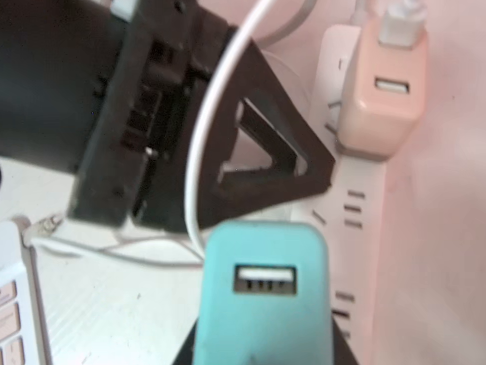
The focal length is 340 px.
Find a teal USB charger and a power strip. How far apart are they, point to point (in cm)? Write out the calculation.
Teal USB charger: at (265, 328), depth: about 7.0 cm
Power strip: at (345, 213), depth: about 15.1 cm
Gap in the image plane: about 3.6 cm
Depth gap = 15.1 - 7.0 = 8.1 cm
Straight-line distance = sqrt(gap in the image plane^2 + depth gap^2) = sqrt(3.6^2 + 8.1^2) = 8.9 cm
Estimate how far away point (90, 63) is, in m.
0.095
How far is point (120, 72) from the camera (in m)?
0.086
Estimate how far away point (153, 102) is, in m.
0.101
